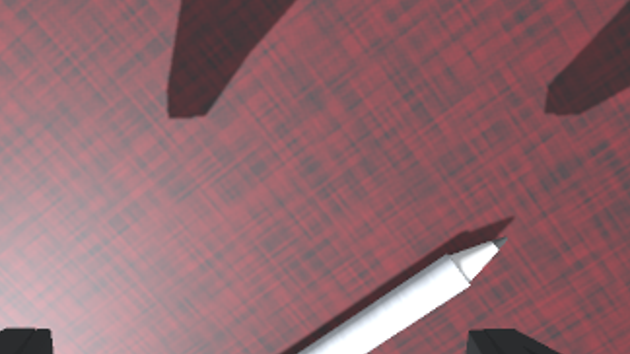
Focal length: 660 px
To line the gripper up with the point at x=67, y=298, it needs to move 4 centimeters to the left.
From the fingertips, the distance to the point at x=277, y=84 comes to 5 centimeters.
